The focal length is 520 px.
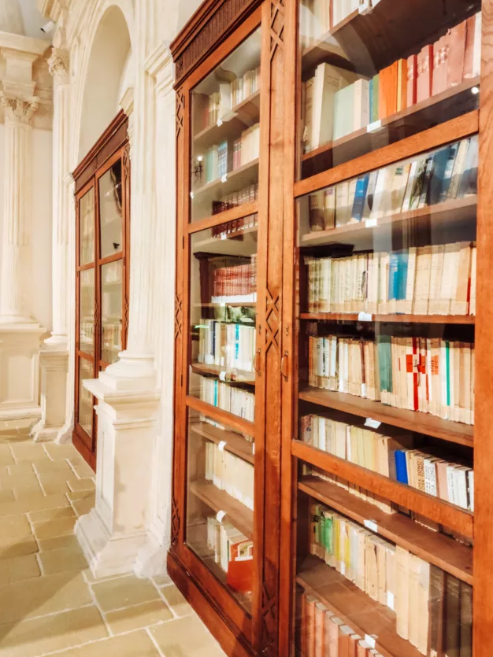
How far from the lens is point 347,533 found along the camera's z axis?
1.64 meters

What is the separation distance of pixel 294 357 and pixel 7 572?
213 cm

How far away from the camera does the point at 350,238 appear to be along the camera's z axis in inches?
62.1

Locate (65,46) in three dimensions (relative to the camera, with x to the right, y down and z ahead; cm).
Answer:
(-201, -315, 561)

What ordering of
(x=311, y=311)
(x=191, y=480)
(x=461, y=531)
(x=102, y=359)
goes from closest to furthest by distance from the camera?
(x=461, y=531) < (x=311, y=311) < (x=191, y=480) < (x=102, y=359)

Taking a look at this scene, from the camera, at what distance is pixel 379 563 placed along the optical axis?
1.53 metres

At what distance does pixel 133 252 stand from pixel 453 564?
7.94 feet

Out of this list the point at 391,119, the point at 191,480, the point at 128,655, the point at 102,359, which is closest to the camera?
the point at 391,119

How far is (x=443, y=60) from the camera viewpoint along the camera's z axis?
1.27 metres

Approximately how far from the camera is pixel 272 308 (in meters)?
1.82

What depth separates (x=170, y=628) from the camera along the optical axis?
233 cm

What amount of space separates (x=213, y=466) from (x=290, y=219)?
1295mm

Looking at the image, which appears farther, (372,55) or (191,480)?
(191,480)

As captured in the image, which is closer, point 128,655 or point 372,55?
point 372,55

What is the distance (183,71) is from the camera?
252 cm

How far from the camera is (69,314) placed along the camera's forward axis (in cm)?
536

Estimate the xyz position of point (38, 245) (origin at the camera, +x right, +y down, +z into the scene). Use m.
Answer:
(-2.65, -1.07, 6.56)

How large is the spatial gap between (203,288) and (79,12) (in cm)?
409

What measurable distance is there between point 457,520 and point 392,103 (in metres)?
1.10

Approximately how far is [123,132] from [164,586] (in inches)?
110

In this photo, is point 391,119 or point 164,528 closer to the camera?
point 391,119

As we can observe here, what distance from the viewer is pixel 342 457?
1.59 meters

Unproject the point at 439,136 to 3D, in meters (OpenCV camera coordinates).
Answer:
(0.45, -0.45, 1.19)
